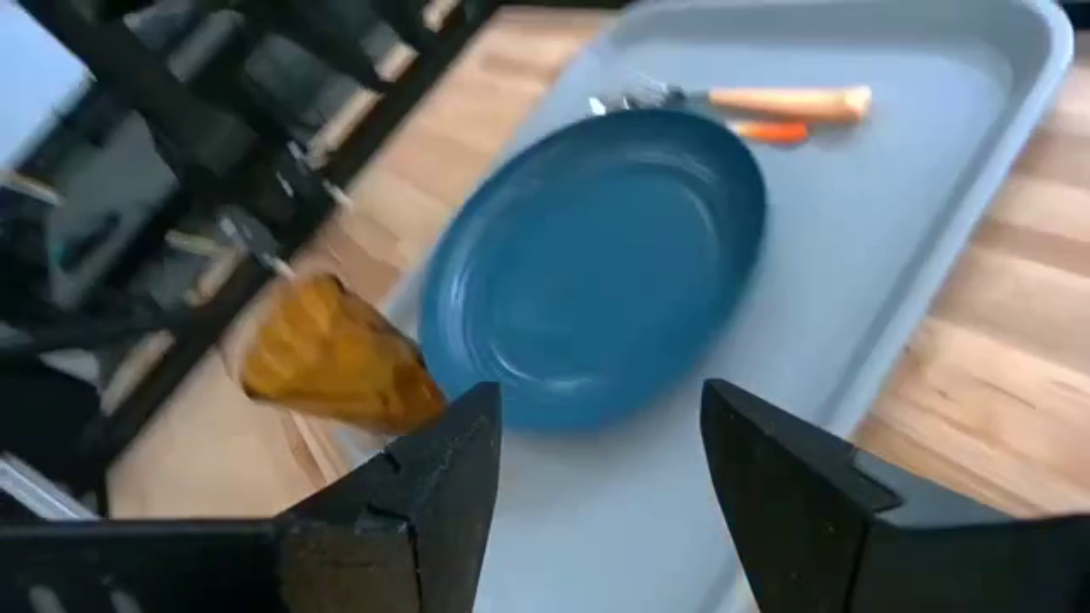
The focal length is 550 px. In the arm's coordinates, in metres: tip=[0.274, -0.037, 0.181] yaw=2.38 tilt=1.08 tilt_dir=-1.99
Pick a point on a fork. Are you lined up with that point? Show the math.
Fork: pixel (792, 103)
Going straight down, the gripper lands at: (811, 564)
Gap right in the image ≈ 0.063 m, after correcting for the viewing angle (in raw pixels, the point is left of the landing spot)
Gap up in the image ≈ 0.270 m
Image right, in the arm's axes = (cos(yaw), sin(yaw)) = (cos(2.38), sin(2.38)) = (-0.724, 0.690)
Image up, in the arm's axes = (-sin(yaw), cos(yaw)) = (-0.690, -0.724)
Move = gap right · image right + gap up · image up = 0.063 · (-0.724, 0.690) + 0.270 · (-0.690, -0.724) = (-0.232, -0.152) m
New position = tip + move = (0.274, -0.037) + (-0.232, -0.152) = (0.042, -0.189) m
Length of the move = √((-0.232)² + (-0.152)²) = 0.277 m
Lined up (within 0.02 m)? 0.277 ≥ 0.02, so no
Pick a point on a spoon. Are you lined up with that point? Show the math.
Spoon: pixel (770, 130)
Going straight down, the gripper lands at: (811, 564)
Gap right in the image ≈ 0.045 m, after correcting for the viewing angle (in raw pixels, the point is left of the landing spot)
Gap up in the image ≈ 0.259 m
Image right, in the arm's axes = (cos(yaw), sin(yaw)) = (cos(2.38), sin(2.38)) = (-0.724, 0.690)
Image up, in the arm's axes = (-sin(yaw), cos(yaw)) = (-0.690, -0.724)
Move = gap right · image right + gap up · image up = 0.045 · (-0.724, 0.690) + 0.259 · (-0.690, -0.724) = (-0.211, -0.156) m
New position = tip + move = (0.274, -0.037) + (-0.211, -0.156) = (0.063, -0.193) m
Length of the move = √((-0.211)² + (-0.156)²) = 0.262 m
Lined up (within 0.02 m)? 0.262 ≥ 0.02, so no
